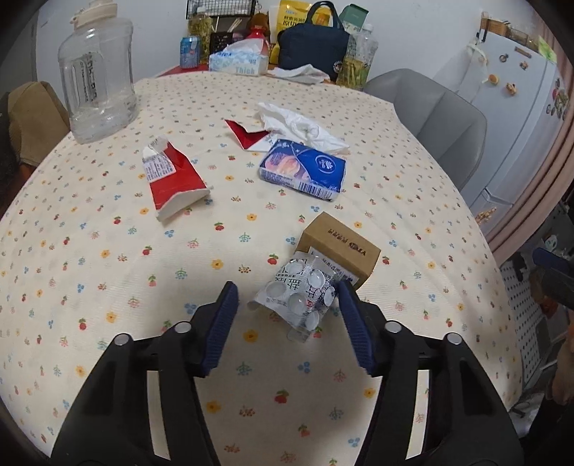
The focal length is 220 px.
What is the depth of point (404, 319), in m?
0.13
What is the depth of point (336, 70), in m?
0.54
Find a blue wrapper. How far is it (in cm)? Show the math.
Position in the image: (300, 167)
Endpoints: (265, 156), (342, 181)
Size in pixels = sqrt((342 - 265)^2 + (181 - 156)^2) = 81 px
Physical size: about 7.2 cm
Distance from the camera = focal length * physical size / size in pixels = 220 * 7.2 / 81 = 19.6 cm
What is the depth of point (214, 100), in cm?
30.9
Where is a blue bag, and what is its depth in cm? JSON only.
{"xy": [305, 42], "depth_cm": 47.9}
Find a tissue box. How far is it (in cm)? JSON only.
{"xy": [236, 62], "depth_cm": 41.0}
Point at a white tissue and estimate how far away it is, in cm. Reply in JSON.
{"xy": [296, 127], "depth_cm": 24.4}
